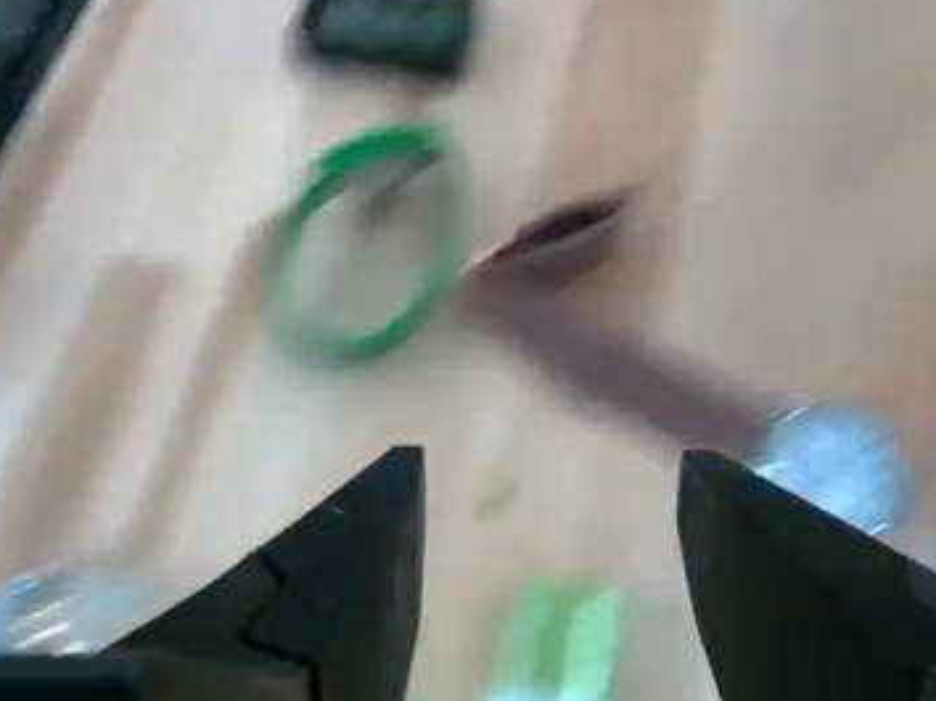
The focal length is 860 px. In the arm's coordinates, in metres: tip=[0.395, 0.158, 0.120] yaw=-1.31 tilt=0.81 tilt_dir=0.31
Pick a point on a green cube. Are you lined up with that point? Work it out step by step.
Green cube: at (551, 652)
Going straight down, the gripper lands at: (539, 610)
Gap right in the image ≈ 0.003 m
Gap up in the image ≈ -0.010 m
Image right, in the arm's axes = (cos(yaw), sin(yaw)) = (cos(-1.31), sin(-1.31)) = (0.258, -0.966)
Image up, in the arm's axes = (-sin(yaw), cos(yaw)) = (0.966, 0.258)
Move = gap right × image right + gap up × image up = 0.003 × (0.258, -0.966) + (-0.010) × (0.966, 0.258) = (-0.009, -0.005) m
New position = tip + move = (0.395, 0.158) + (-0.009, -0.005) = (0.386, 0.153) m
Length of the move = √((-0.009)² + (-0.005)²) = 0.010 m
Lined up (within 0.02 m)? 0.010 < 0.02, so yes
